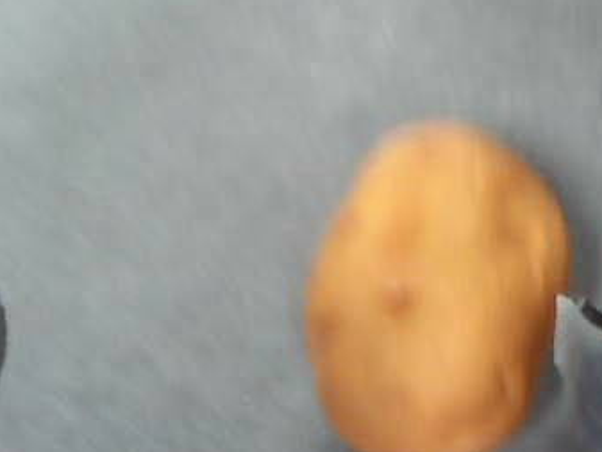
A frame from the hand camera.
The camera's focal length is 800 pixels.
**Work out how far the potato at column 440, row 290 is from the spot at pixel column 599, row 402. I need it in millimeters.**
61 mm

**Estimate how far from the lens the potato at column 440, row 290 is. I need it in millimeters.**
183 mm

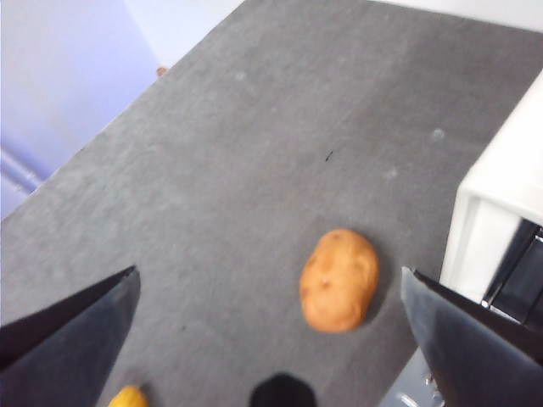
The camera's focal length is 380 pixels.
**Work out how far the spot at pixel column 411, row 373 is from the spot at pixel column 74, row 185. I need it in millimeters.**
472 mm

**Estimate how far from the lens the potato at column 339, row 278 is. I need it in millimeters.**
308 mm

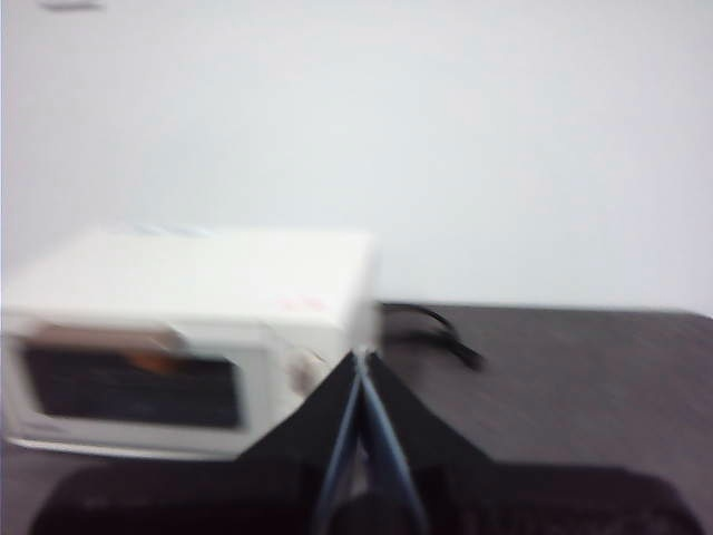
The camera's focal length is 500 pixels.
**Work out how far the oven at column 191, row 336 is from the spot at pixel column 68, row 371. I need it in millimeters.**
153 mm

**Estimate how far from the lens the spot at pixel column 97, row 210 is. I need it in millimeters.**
844 mm

